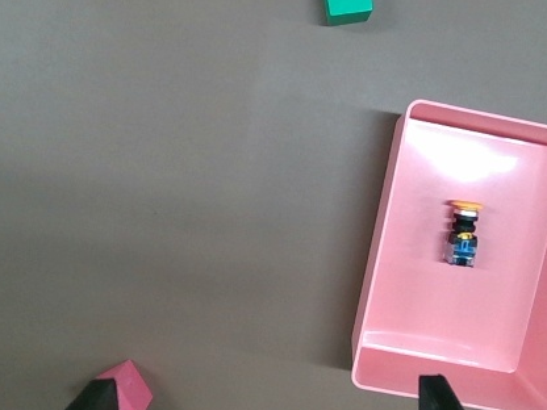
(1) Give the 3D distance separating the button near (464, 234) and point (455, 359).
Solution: 17.5 centimeters
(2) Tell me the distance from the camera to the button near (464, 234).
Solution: 59.6 centimeters
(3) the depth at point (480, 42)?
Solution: 60.3 centimeters
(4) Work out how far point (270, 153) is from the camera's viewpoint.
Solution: 63.5 centimeters
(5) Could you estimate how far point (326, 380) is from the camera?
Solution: 66.3 centimeters
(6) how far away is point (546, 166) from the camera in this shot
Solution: 61.7 centimeters
